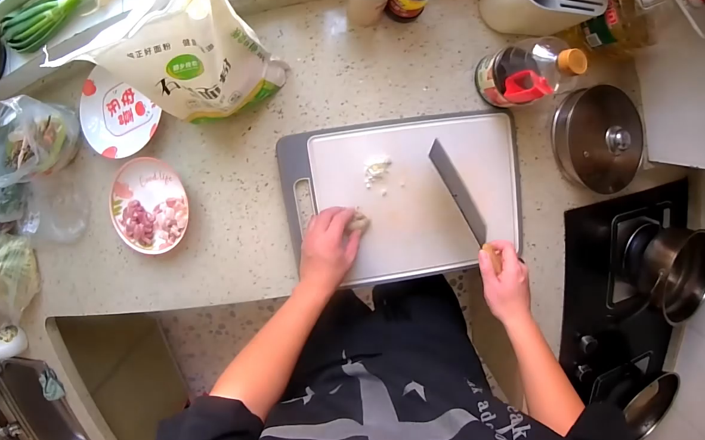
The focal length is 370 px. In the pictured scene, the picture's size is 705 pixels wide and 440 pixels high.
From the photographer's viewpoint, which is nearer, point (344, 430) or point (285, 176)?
point (344, 430)

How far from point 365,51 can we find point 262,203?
12.79 inches

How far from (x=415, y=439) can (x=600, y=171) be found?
64.6 centimetres

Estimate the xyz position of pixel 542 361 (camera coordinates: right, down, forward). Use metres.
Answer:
(0.269, 0.206, 0.448)

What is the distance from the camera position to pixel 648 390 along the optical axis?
26.89 inches

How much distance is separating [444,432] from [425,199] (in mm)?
414

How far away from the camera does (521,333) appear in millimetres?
483

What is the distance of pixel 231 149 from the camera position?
0.628 m

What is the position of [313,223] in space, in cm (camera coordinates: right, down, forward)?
(-6.3, 0.7, 58.9)

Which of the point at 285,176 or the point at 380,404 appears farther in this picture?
the point at 285,176

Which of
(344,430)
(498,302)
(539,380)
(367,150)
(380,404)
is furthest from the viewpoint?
(367,150)

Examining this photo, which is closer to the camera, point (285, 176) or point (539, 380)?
point (539, 380)

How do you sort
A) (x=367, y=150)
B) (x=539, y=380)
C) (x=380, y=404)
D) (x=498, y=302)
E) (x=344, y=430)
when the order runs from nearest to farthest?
(x=344, y=430)
(x=380, y=404)
(x=539, y=380)
(x=498, y=302)
(x=367, y=150)

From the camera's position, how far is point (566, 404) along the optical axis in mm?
399

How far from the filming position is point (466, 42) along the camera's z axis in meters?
0.595

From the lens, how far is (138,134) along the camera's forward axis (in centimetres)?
59.5

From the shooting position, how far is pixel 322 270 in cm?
55.6

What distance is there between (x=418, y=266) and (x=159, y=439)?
0.506 meters

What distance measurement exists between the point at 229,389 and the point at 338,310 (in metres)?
0.348

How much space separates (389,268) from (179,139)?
1.494ft

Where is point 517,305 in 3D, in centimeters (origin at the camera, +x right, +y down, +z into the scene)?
(24.6, 13.1, 50.4)

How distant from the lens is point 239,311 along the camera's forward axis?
1.532m

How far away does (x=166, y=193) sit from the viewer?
24.87 inches
